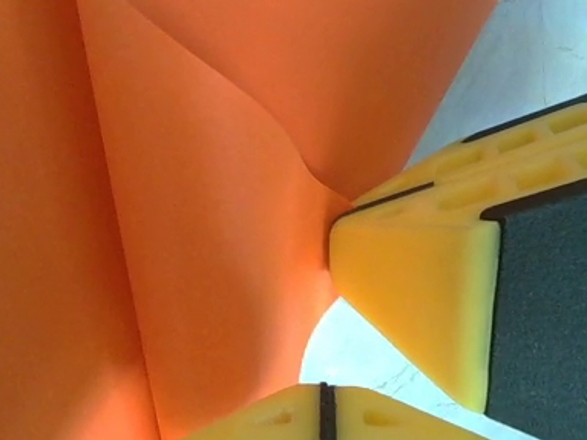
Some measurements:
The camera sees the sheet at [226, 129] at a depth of 0.086 metres.
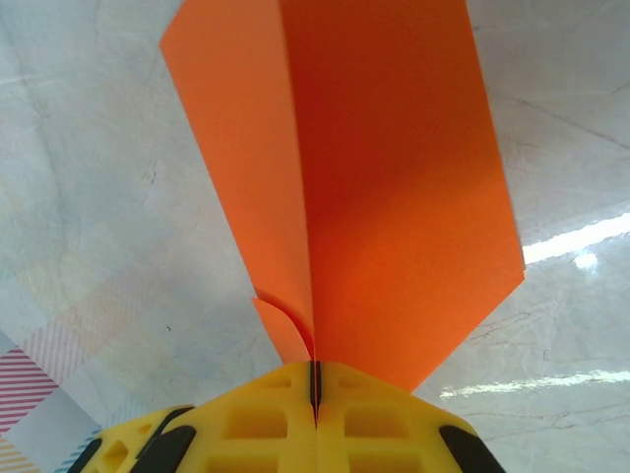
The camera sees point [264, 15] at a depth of 0.101 metres.
